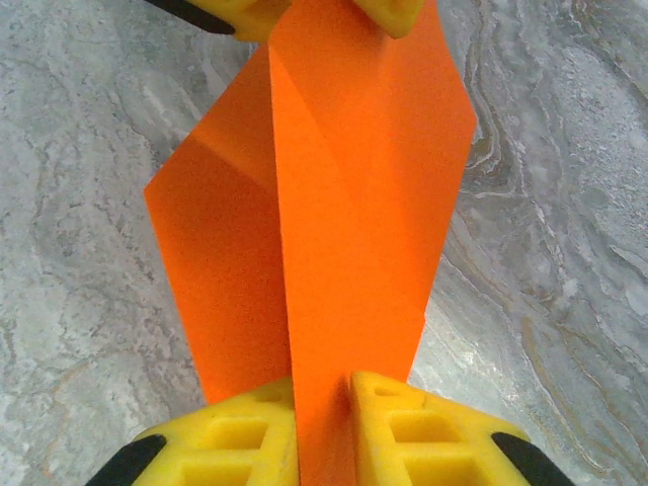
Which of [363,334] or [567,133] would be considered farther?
[567,133]

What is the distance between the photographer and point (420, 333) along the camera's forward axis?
0.128 m

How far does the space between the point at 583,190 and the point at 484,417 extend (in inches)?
5.80

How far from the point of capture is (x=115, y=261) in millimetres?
115

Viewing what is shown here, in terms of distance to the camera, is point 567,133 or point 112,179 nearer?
point 112,179

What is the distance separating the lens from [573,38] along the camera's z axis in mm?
224

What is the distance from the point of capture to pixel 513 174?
0.553 ft

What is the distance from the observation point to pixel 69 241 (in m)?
0.114

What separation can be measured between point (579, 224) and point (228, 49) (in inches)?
6.41

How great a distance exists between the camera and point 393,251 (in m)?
0.117

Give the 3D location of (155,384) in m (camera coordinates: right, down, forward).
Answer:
(-0.045, 0.038, 0.105)

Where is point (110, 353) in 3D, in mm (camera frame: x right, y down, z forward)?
(-58, 30, 105)

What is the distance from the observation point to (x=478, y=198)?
15.8cm

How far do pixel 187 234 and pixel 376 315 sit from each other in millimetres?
61

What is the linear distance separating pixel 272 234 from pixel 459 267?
7.0 cm

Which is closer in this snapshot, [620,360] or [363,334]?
[363,334]

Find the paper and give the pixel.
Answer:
[344,203]

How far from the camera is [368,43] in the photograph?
101 mm
